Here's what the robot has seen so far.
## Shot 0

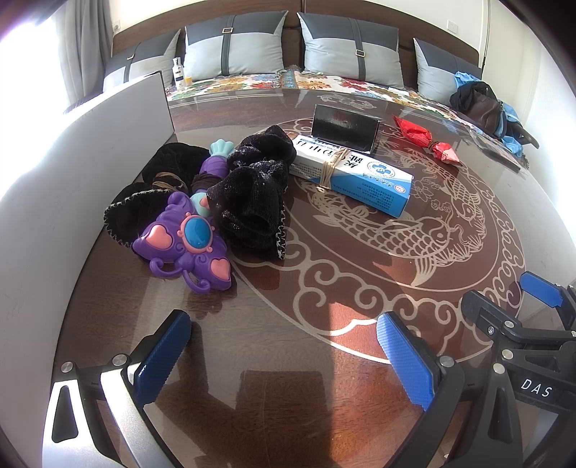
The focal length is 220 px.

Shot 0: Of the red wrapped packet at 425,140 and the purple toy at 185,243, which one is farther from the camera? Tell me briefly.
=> The red wrapped packet, by depth.
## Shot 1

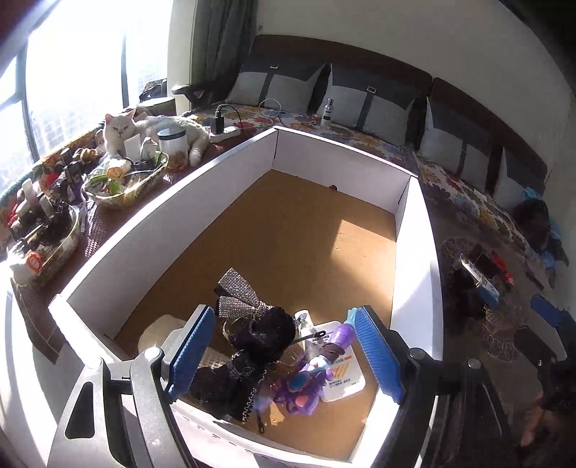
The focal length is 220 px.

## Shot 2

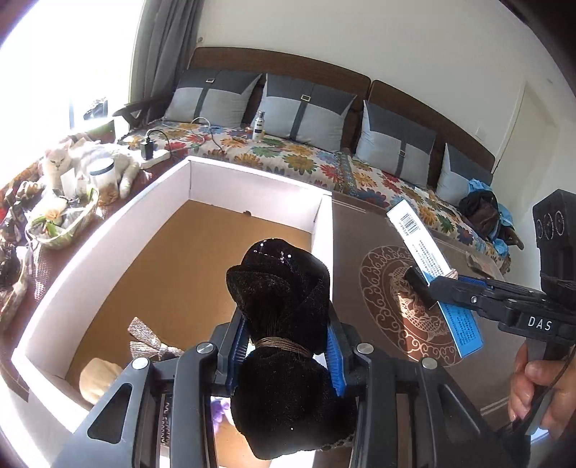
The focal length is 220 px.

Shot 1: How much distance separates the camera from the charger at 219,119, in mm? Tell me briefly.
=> 680 mm, roughly.
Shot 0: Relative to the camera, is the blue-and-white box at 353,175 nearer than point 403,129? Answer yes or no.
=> yes
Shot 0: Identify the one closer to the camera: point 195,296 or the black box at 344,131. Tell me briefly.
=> That's point 195,296.
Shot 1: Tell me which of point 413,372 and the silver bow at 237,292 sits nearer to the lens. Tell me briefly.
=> Point 413,372 is closer to the camera.
